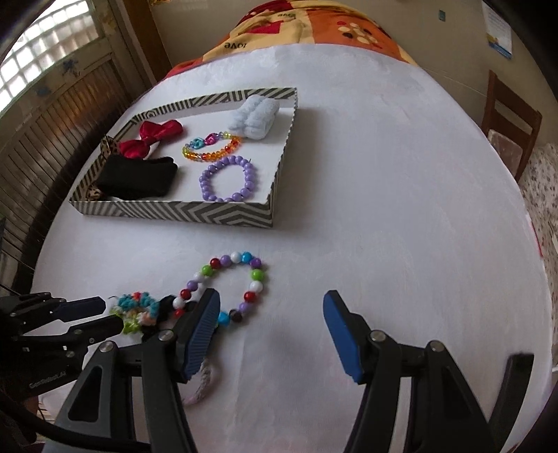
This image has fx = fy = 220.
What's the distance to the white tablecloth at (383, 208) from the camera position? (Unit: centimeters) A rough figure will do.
About 18 centimeters.
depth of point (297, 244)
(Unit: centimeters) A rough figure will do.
About 18 centimeters.
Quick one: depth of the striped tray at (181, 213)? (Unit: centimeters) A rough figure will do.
About 19 centimeters.
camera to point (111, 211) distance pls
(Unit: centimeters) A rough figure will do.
About 21 centimeters.
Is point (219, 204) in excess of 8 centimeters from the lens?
Yes.
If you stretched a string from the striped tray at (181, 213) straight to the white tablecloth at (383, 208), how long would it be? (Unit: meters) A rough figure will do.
About 0.19 meters.
